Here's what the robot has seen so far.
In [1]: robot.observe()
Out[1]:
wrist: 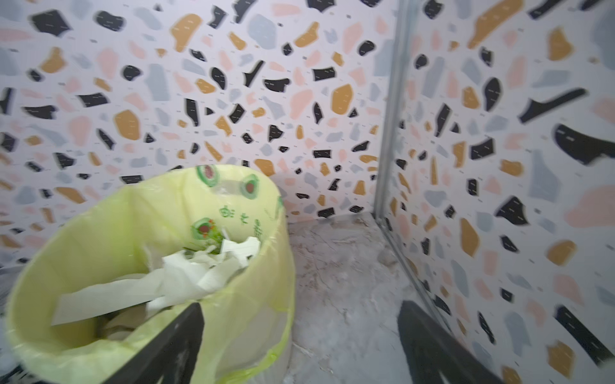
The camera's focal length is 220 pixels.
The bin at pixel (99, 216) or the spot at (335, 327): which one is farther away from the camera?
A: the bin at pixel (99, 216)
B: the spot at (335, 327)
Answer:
B
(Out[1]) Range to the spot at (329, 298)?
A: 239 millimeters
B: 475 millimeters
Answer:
B
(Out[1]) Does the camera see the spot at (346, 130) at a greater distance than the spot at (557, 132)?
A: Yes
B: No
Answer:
A
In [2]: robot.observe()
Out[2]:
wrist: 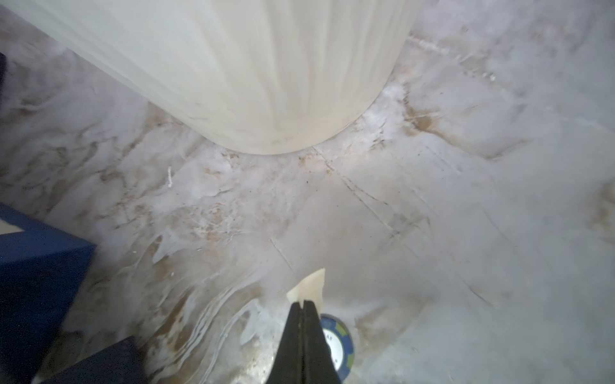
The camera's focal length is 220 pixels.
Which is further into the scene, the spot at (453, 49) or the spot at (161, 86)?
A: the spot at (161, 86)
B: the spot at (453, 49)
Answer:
B
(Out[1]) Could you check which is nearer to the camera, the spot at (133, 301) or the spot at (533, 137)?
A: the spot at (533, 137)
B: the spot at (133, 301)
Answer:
B
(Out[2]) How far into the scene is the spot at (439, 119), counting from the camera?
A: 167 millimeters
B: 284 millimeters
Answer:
A
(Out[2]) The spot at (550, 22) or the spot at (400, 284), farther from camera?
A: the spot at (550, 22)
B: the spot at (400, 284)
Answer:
A
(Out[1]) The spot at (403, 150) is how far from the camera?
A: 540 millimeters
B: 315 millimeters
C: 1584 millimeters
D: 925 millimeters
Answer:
A
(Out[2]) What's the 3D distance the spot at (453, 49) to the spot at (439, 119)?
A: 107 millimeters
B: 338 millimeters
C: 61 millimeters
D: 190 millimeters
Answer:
C
